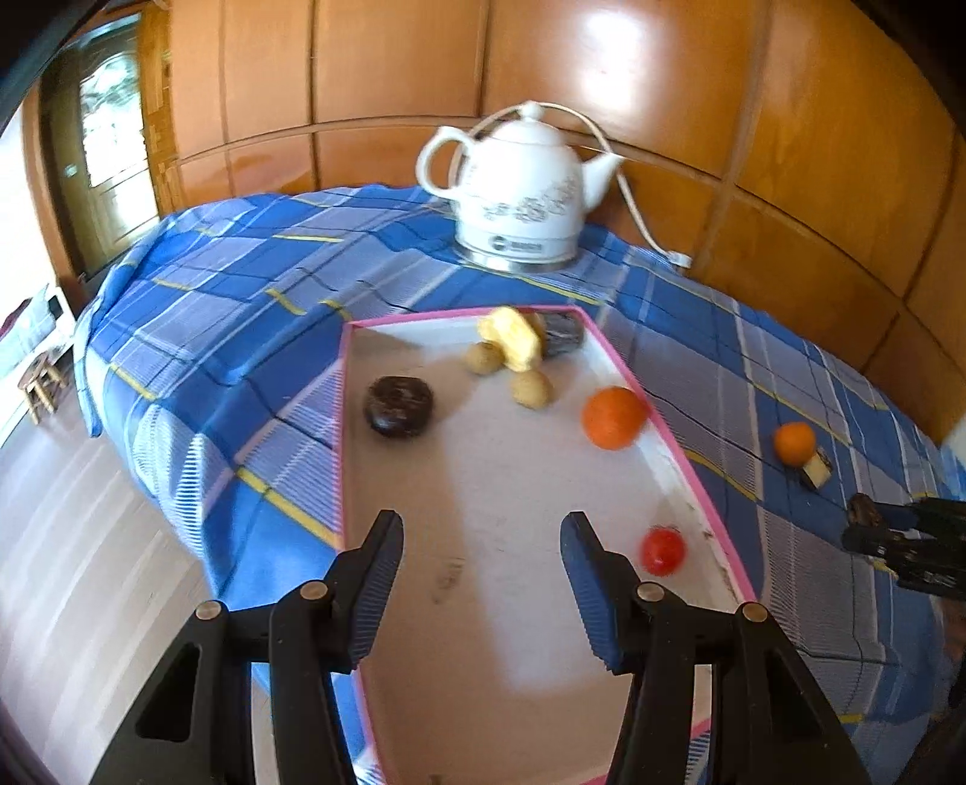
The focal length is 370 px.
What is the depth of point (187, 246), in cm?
47.5
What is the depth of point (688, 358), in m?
0.31
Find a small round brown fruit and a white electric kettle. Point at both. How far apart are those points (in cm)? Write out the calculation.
Small round brown fruit: at (531, 388), depth ≈ 23.8 cm
White electric kettle: at (521, 197), depth ≈ 33.0 cm
Difference in the image plane ≈ 20.8 cm
Depth difference = 33.0 - 23.8 = 9.2 cm
Straight-line distance = √(difference in the image plane² + depth difference²) = √(20.8² + 9.2²) = 22.7 cm
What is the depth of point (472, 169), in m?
0.34
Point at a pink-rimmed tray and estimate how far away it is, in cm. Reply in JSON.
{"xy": [481, 677], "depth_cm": 13.9}
